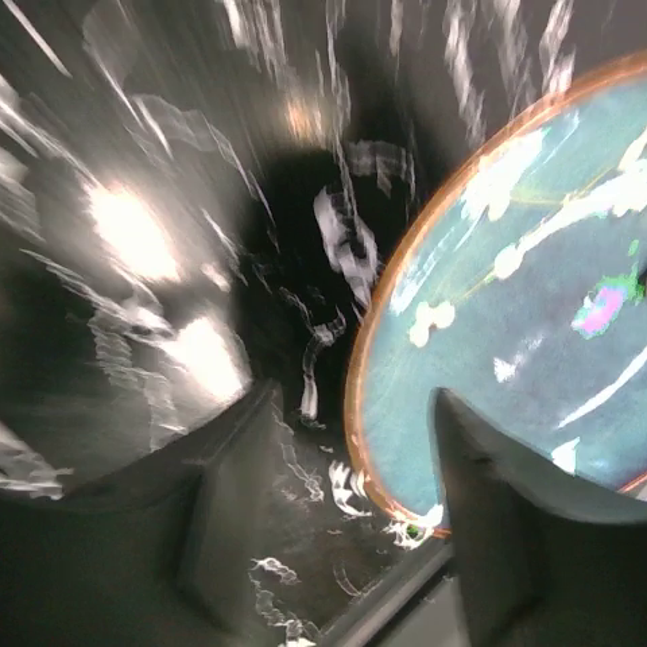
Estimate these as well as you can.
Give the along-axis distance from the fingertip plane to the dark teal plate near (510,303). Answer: 58 mm
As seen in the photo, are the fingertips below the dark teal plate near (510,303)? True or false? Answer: true
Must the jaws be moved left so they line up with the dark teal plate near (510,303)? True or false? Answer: false
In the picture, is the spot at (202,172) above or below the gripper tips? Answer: above
